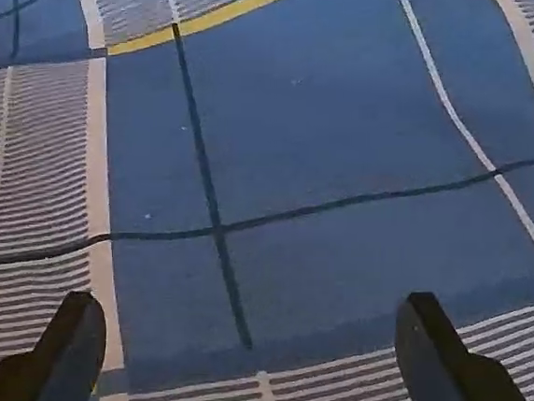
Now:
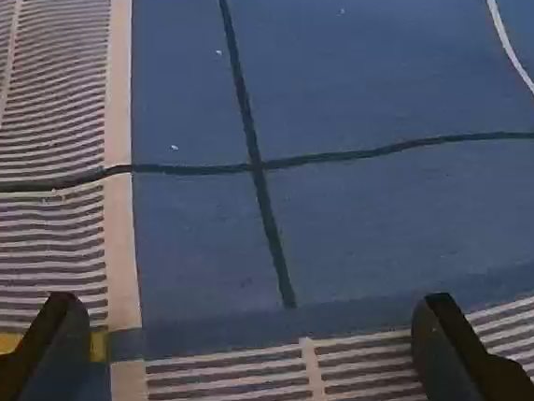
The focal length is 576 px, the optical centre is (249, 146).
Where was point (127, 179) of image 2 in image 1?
[108, 247]
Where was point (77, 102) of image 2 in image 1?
[63, 180]
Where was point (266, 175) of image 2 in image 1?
[226, 236]
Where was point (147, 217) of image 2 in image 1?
[125, 278]
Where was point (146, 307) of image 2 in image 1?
[127, 352]
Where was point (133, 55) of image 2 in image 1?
[109, 135]
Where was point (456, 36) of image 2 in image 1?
[397, 96]
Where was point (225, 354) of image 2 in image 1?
[195, 389]
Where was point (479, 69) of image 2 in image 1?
[418, 125]
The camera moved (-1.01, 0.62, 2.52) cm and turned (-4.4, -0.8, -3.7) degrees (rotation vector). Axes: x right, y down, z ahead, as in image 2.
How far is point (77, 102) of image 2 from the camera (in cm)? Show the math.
Same point in image 1: (63, 180)
Lens distortion: too large to triangulate
Depth ≈ 16.8 cm
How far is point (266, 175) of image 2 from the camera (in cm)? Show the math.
Same point in image 1: (226, 236)
Lens distortion: small
With the camera's turn undone = (226, 236) rotated by (4.4, 0.8, 3.7) degrees = (230, 190)
Parallax in x = 230 - 266 = -36 px
Pixels from centre = 230 - 249 = -19 px
Depth = (focal length · move right - pixels from centre · move ahead) / parallax = (576 · (-1.01) - (-19) · 2.52) / (-36) = (-581.76 - (-47.88)) / (-36) = -533.88 / (-36) = 14.8 cm
